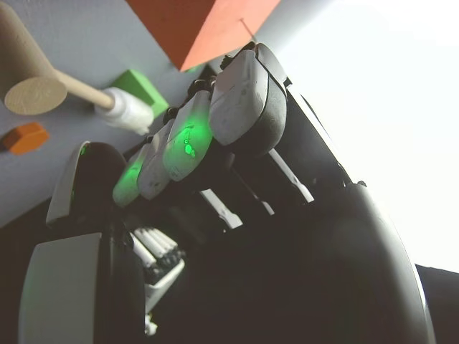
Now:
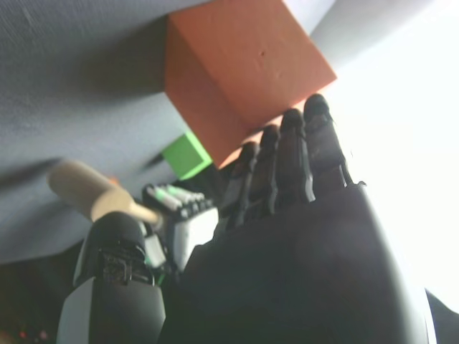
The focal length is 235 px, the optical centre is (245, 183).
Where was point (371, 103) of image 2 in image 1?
[318, 62]
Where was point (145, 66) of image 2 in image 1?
out of view
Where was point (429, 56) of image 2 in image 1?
[369, 12]
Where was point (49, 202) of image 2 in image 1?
out of view
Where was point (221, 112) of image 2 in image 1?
out of view
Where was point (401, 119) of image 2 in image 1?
[345, 77]
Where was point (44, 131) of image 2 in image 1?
out of view
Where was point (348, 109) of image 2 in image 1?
[298, 70]
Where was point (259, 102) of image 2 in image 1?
out of view
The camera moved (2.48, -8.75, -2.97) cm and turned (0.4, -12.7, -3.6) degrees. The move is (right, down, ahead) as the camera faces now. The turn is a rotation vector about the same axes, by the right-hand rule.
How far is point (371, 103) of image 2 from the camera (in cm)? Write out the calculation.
Match in image 1: (318, 62)
Lens distortion: small
Without the rotation = (318, 62) rotated by (-0.4, 12.7, 3.6) degrees = (389, 58)
Disparity in y = 58 - 103 = -45 px
Pixels from centre = 58 - 183 = -125 px
Depth = (focal length × move down - pixels from centre × move ahead) / disparity = (235 × (-8.75) - (-125) × (-2.97)) / (-45) = (-2056.25 - 371.25) / (-45) = -2427.5 / (-45) = 53.9 cm
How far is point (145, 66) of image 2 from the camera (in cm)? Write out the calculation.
Match in image 1: out of view, so can't triangulate
Depth ≈ 19.7 cm
